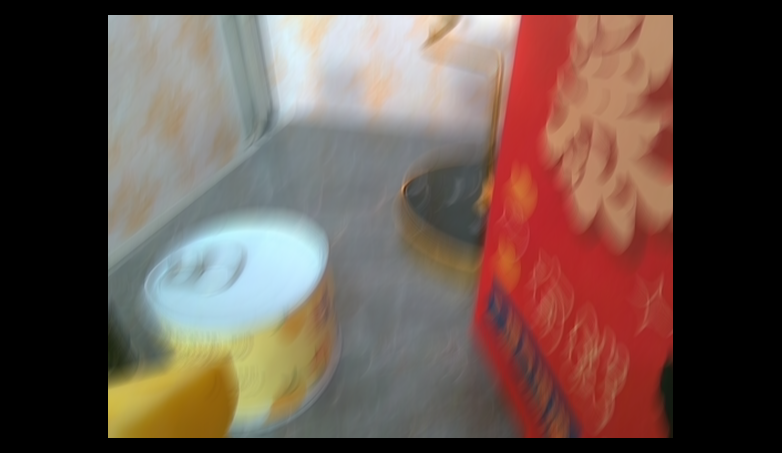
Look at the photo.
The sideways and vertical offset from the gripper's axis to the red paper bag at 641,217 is 51 mm to the right and 23 mm up.
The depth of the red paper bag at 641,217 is 112 mm.
